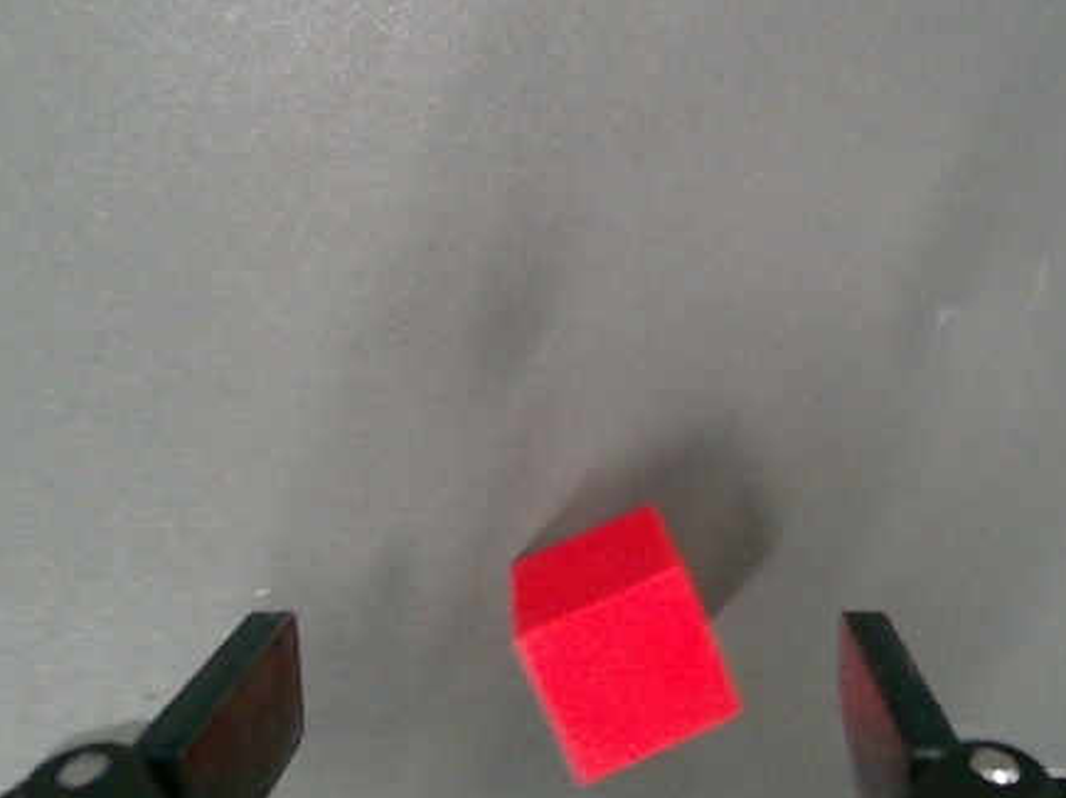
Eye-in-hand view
Q1. open gripper how much for the red cube located at (619, 653)? (in cm)
A1. 3.3

